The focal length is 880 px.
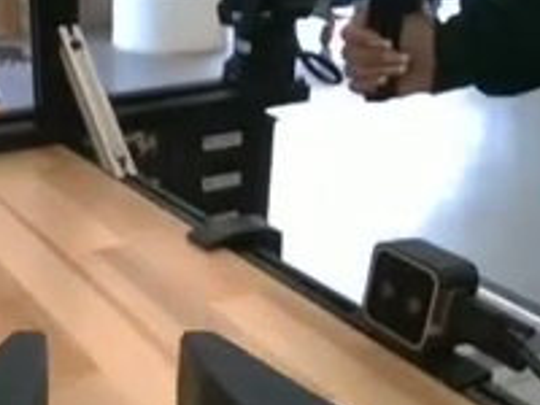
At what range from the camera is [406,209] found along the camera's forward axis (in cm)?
339.0

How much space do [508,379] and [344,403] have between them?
3.42 inches

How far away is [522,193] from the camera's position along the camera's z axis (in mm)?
3607

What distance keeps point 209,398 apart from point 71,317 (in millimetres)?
444

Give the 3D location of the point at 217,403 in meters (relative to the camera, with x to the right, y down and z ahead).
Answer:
(-0.005, 0.020, 0.089)

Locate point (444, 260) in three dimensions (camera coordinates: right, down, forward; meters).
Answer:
(0.085, 0.030, 0.488)

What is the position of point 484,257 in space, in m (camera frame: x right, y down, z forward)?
(0.647, 0.178, 3.022)

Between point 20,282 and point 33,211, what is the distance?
12.6 cm

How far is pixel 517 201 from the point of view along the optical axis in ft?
11.625

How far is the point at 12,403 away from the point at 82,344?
423 millimetres

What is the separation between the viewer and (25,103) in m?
0.898

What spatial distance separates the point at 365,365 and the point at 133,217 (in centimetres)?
24.6

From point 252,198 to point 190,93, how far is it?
138mm

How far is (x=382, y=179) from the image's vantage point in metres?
3.667

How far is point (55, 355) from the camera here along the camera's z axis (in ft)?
1.564

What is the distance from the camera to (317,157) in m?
3.891

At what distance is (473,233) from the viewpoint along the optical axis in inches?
126.29

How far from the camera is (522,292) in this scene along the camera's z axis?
9.208 feet
